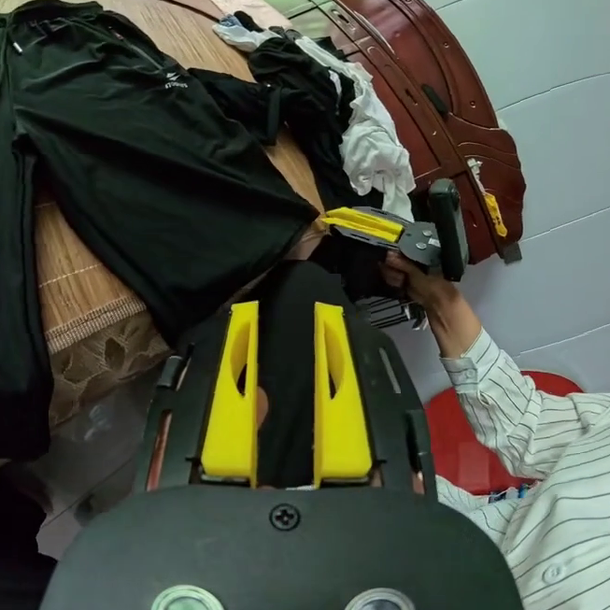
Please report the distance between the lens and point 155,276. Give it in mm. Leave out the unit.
334
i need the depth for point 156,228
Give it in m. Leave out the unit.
0.362
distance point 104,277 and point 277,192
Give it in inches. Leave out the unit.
17.0
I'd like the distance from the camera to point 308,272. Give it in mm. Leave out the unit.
600
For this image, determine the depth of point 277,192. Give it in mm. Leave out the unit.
592
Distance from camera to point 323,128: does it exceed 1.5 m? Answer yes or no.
No
